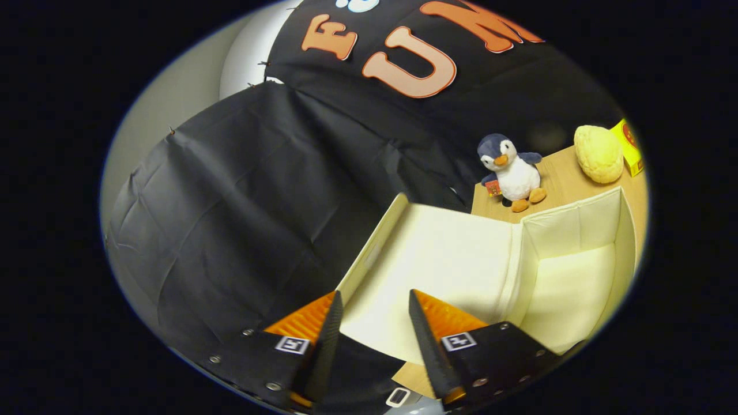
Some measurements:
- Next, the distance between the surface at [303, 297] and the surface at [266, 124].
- About 865 mm
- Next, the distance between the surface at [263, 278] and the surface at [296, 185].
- About 418 mm
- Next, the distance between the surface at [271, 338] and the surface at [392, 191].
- About 817 mm
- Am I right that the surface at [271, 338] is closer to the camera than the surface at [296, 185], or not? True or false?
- True
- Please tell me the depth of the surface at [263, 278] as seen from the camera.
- About 530 mm
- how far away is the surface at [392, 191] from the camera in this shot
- About 847 mm
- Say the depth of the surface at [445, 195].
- About 873 mm
